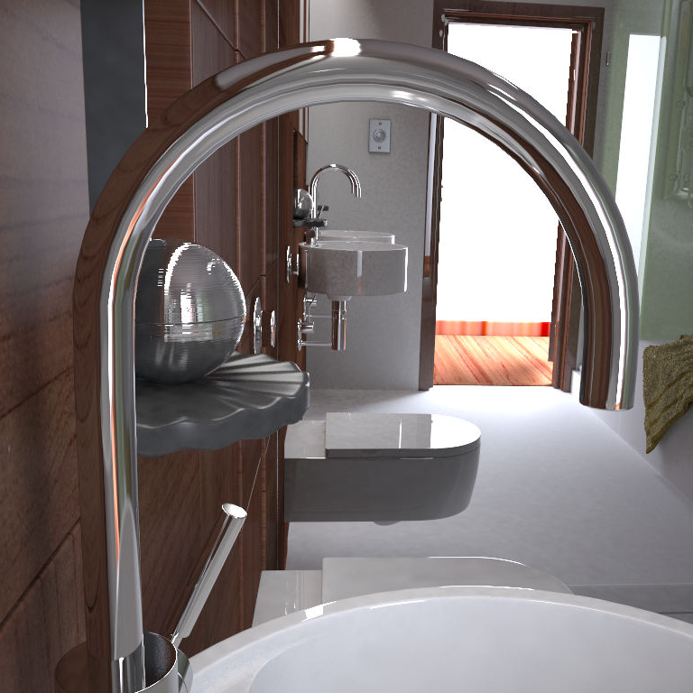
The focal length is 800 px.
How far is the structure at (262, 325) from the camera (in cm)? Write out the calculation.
Endpoints: (259, 297), (261, 353)
Real size ≈ 8.6 cm
Size in pixels = √((261 - 259)² + (353 - 297)²) = 56 px
Depth = focal length × real size / size in pixels = 800 × 8.6 / 56 = 122.9 cm
